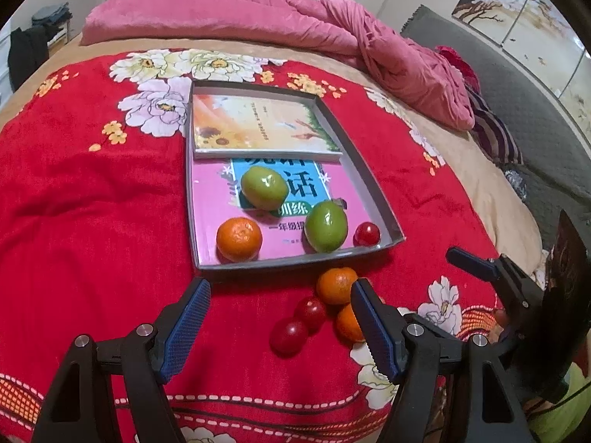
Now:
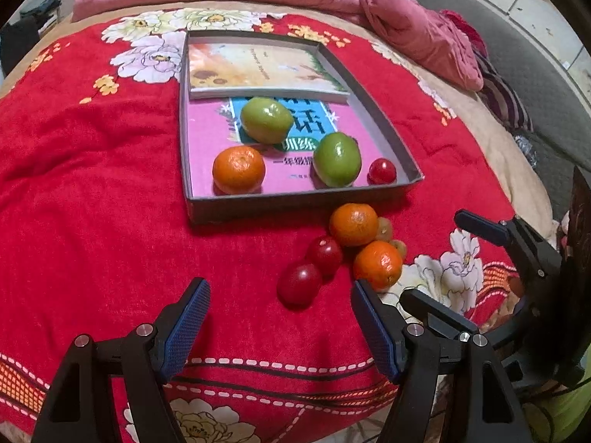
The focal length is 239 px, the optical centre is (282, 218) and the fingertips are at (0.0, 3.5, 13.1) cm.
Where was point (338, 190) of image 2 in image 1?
[325, 258]
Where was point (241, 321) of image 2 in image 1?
[239, 367]
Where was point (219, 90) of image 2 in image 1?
[222, 151]
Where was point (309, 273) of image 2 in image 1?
[297, 329]
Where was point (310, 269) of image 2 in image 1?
[298, 325]
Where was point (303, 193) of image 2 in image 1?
[295, 262]
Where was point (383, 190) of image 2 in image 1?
[366, 254]
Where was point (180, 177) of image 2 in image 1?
[187, 239]
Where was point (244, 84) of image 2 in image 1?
[244, 145]
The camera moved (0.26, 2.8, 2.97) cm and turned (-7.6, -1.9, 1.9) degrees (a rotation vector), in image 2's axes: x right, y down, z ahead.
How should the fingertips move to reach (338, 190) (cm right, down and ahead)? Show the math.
Same point in image 1: (325, 258)
Lens distortion: small
With the camera's turn undone = (325, 258) rotated by (7.6, 1.9, -1.9) degrees = (333, 225)
Parallax in y = 225 - 190 = 35 px
Pixels from centre = 225 - 218 = 7 px
Depth = (focal length * move down - pixels from centre * move ahead) / parallax = (239 * 2.8 - 7 * 2.97) / 35 = (669.2 - 20.79) / 35 = 648.41 / 35 = 18.5 cm
Right of the camera = (x - centre x) * depth / focal length = (338 - 282) * 18.5 / 239 = 4.3 cm
Down from the camera = (y - centre y) * depth / focal length = (190 - 218) * 18.5 / 239 = -2.2 cm
From the fingertips = (right, down, depth) - fingertips = (4.3, -2.2, 18.5) - (0.0, 3.5, 13.1) = (4.3, -5.7, 5.4) cm
Is that point where the fingertips would close? no
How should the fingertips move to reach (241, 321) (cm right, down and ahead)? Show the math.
Same point in image 1: (239, 367)
Lens distortion: too large to triangulate
Estimated depth ~ 14.7 cm
Right of the camera ~ -2.8 cm
Down from the camera ~ 6.9 cm
From the fingertips = (right, down, depth) - fingertips = (-2.8, 6.9, 14.7) - (0.0, 3.5, 13.1) = (-2.8, 3.4, 1.6) cm
Is that point where the fingertips would close? no
